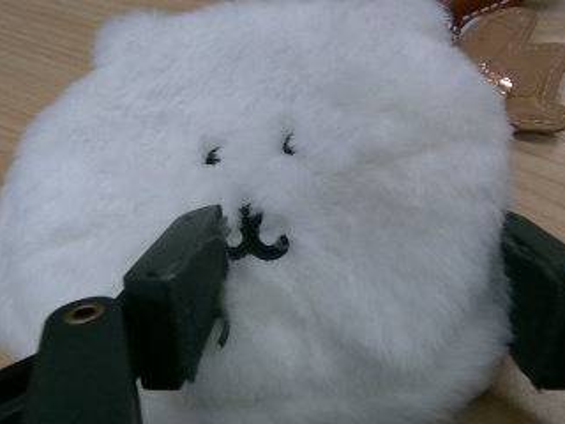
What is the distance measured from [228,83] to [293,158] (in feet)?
0.11

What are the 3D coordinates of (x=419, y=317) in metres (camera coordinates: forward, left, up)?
(0.077, -0.028, -0.022)

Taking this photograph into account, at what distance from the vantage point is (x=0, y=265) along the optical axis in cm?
9.6

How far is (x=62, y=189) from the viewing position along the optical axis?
4.25 inches

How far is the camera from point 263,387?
2.89 inches

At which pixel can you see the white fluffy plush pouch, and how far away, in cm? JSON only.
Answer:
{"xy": [279, 219], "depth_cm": 9.7}

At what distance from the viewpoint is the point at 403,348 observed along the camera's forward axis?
8.0cm

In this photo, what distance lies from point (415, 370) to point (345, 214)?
1.38 inches

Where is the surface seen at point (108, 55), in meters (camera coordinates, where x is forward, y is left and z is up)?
(0.114, 0.050, 0.045)

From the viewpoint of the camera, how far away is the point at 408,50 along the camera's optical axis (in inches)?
3.99

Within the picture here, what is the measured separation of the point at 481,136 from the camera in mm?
89

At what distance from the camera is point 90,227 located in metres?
0.09

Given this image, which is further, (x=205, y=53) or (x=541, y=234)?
(x=205, y=53)

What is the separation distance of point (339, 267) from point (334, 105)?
0.05 metres

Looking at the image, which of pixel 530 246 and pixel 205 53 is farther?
pixel 205 53

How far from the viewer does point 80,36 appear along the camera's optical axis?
0.669 ft

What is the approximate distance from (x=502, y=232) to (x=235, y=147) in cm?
7.0
